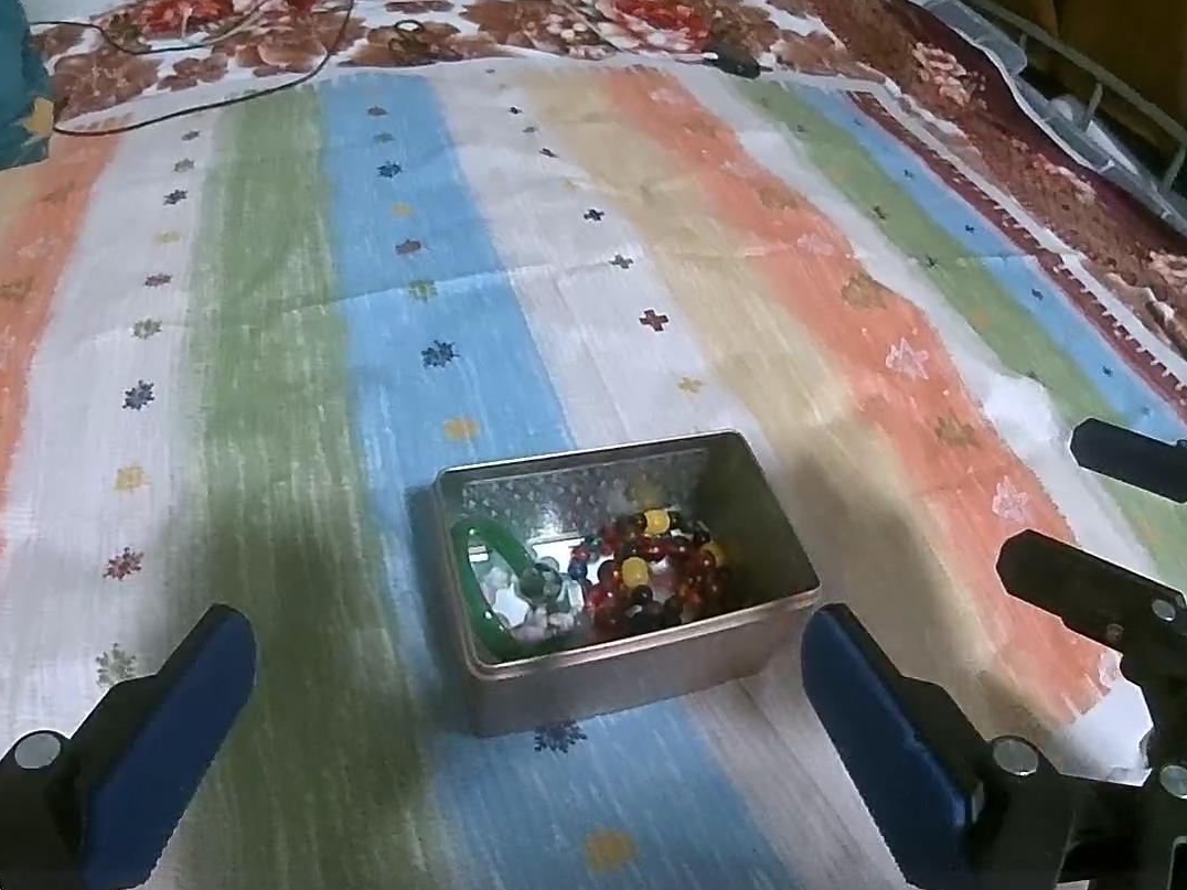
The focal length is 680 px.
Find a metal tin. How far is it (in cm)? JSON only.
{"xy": [555, 496], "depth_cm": 29.8}
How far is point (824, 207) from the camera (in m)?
0.576
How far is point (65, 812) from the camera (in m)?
0.056
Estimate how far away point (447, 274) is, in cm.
45.3
